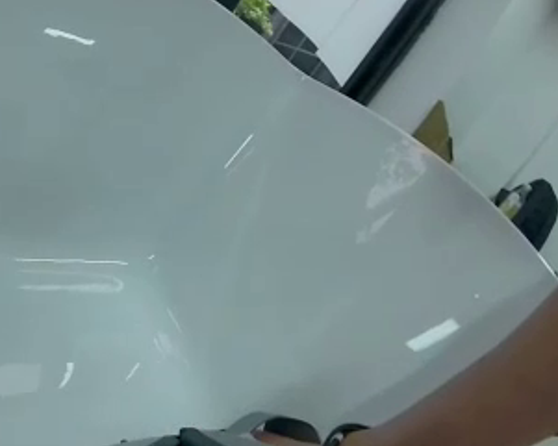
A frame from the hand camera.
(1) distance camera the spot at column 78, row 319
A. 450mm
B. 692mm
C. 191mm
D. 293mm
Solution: D.
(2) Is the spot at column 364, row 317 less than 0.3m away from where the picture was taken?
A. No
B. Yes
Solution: A.
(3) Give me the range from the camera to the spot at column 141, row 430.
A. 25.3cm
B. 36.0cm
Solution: A.
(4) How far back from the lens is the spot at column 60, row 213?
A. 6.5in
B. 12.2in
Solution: B.
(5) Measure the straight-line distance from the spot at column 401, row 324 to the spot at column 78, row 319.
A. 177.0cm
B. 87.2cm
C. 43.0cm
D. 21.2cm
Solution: C.
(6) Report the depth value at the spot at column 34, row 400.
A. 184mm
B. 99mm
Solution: A.
